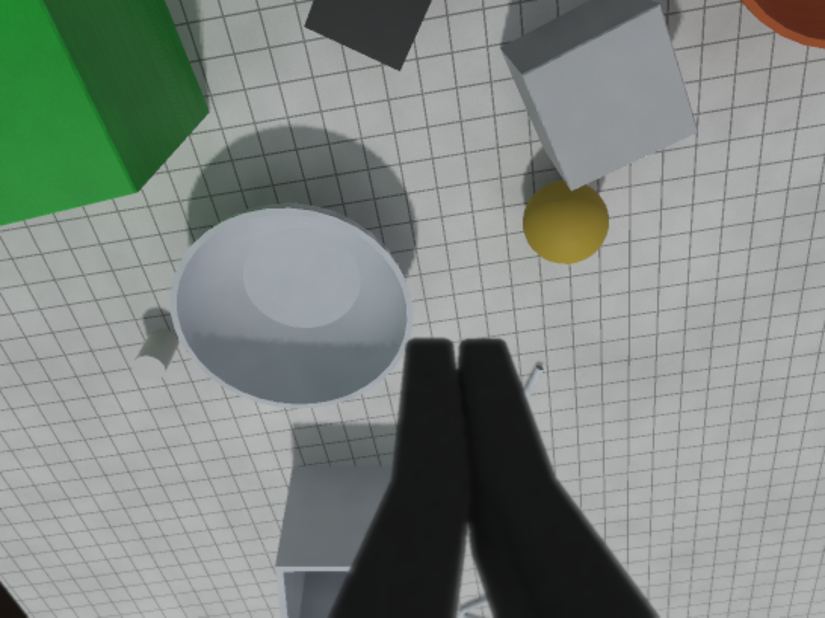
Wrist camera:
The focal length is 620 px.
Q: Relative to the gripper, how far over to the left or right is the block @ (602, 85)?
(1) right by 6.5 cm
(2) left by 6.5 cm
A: 1
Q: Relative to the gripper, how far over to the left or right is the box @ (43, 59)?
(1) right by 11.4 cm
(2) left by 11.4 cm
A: 2
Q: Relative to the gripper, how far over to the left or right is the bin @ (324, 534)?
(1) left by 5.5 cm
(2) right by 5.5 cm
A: 1
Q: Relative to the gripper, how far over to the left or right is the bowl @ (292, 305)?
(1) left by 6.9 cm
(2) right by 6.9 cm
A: 1
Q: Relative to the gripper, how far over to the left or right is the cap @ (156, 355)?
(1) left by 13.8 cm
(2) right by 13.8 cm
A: 1
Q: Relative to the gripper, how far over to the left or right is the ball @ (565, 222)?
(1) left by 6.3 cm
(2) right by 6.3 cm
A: 2
